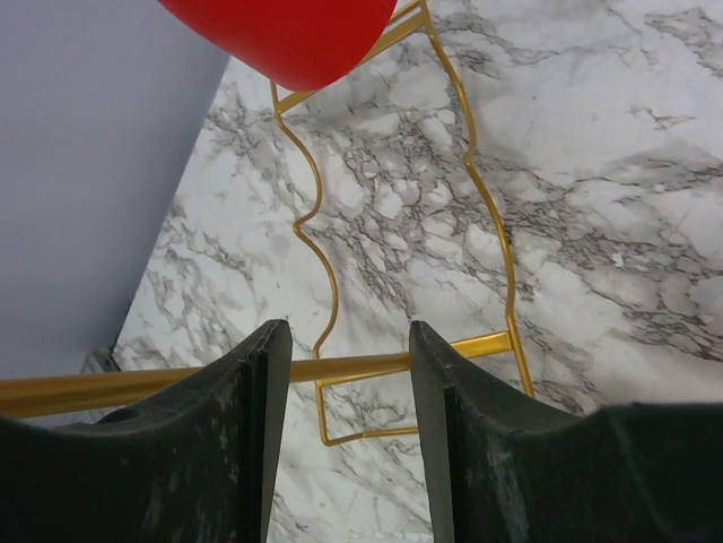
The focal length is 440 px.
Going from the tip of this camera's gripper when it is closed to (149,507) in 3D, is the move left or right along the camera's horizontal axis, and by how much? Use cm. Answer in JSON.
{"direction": "left", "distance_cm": 2.3}

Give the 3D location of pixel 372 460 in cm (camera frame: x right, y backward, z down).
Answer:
(0.6, -35.6, 15.0)

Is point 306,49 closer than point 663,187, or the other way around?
point 306,49

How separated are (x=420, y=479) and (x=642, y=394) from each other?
6.46 inches

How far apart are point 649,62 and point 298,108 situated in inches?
11.69

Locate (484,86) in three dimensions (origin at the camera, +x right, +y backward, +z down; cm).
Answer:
(9.0, -33.1, -14.1)

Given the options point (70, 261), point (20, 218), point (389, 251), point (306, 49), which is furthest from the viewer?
point (70, 261)

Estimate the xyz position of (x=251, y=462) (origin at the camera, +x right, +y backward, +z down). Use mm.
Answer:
(-26, -99, 42)

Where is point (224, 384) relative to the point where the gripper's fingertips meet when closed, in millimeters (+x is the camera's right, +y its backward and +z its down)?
(-23, 59, 3)

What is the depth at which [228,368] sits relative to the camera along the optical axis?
100 mm

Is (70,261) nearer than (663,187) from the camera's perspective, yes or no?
No

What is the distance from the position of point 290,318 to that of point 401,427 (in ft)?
0.480

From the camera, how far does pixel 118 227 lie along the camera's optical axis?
56.6 cm

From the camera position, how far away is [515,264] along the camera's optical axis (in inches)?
12.05

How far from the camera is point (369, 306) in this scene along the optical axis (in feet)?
1.217

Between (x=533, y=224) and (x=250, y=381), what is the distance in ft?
0.833

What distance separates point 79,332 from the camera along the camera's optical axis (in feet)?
1.976

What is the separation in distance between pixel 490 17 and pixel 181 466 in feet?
1.216

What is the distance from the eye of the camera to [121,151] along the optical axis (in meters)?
0.522

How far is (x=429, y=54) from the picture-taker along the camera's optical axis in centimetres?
36.0

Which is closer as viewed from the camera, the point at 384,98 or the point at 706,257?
the point at 706,257

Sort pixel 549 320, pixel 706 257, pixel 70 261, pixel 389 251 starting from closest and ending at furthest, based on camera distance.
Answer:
1. pixel 706 257
2. pixel 549 320
3. pixel 389 251
4. pixel 70 261

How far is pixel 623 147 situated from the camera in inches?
10.83

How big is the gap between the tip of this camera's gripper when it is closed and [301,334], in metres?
0.269

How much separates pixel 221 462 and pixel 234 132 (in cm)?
47.1

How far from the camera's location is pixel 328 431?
1.255 ft

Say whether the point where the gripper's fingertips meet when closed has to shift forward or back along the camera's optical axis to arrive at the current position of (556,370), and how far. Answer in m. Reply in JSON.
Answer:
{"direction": "forward", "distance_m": 0.136}
